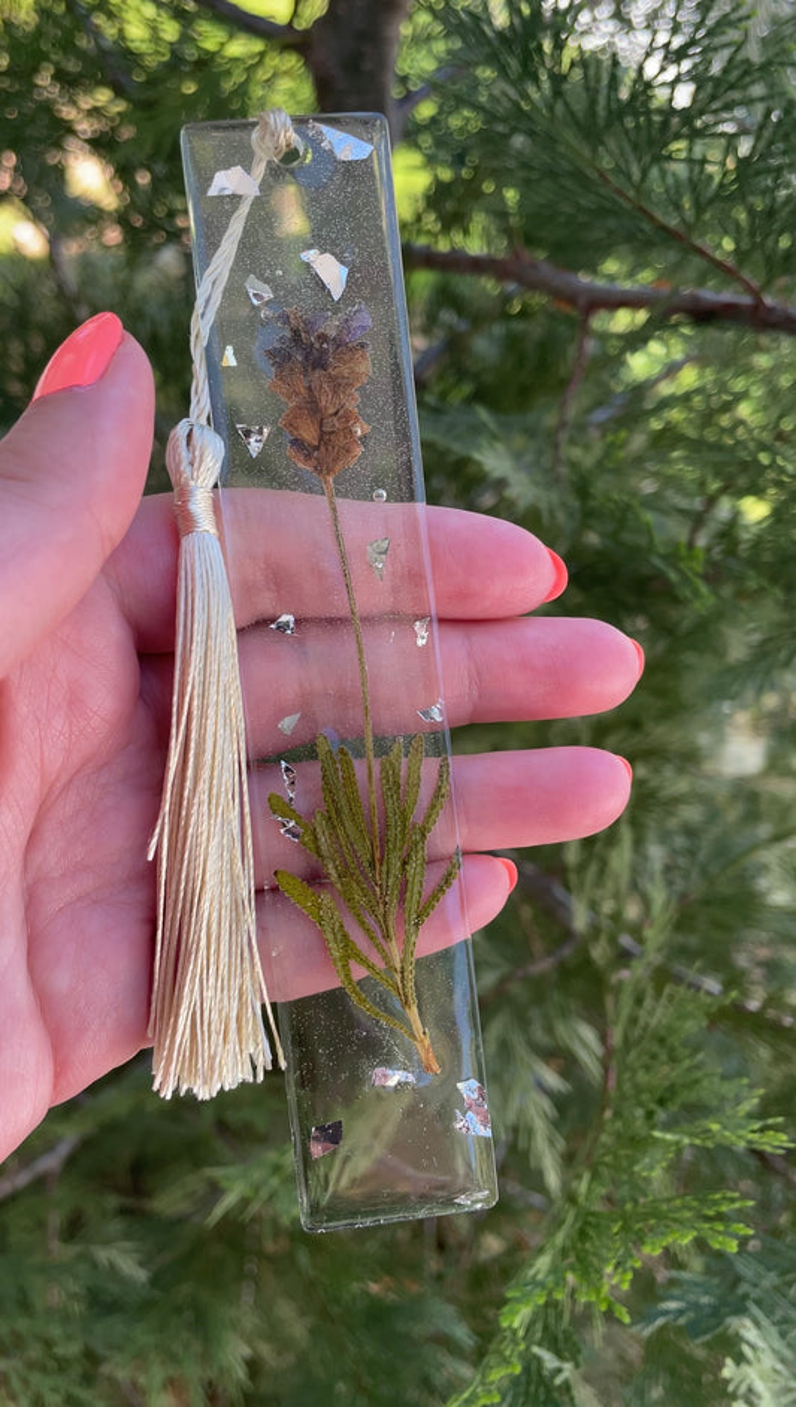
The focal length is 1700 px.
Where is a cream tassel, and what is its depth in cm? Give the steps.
Pixel: (209, 761)
Edge pixels: (202, 1097), (262, 118)
Size in pixels = √((262 - 202)² + (1097 - 118)²) = 981 px
True size ≈ 12.0 cm
Depth = focal length × true size / size in pixels = 1700 × 12.0 / 981 = 20.8 cm
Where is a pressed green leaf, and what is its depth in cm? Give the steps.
Pixel: (344, 802)
Edge pixels: (321, 734), (366, 873)
Size in pixels = √((366 - 321)² + (873 - 734)²) = 146 px
True size ≈ 1.8 cm
Depth = focal length × true size / size in pixels = 1700 × 1.8 / 146 = 21.0 cm
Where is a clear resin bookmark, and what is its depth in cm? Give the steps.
Pixel: (341, 675)
Edge pixels: (296, 123), (400, 1213)
Size in pixels = √((400 - 296)² + (1213 - 123)²) = 1095 px
True size ≈ 14.0 cm
Depth = focal length × true size / size in pixels = 1700 × 14.0 / 1095 = 21.7 cm
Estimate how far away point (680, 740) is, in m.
0.260
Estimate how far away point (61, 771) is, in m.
0.209
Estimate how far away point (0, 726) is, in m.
0.202
